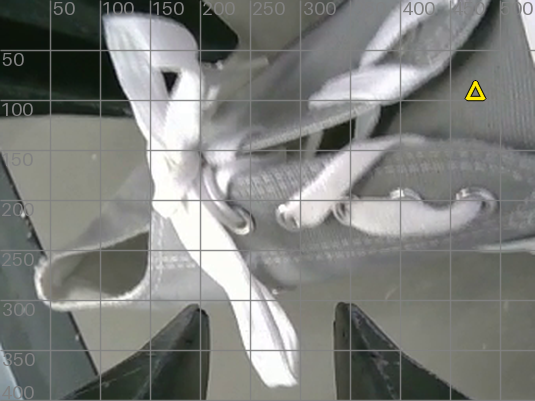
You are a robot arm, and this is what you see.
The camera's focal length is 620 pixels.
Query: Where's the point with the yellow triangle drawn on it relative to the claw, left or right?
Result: Right
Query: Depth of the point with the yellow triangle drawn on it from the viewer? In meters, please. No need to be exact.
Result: 0.13 m
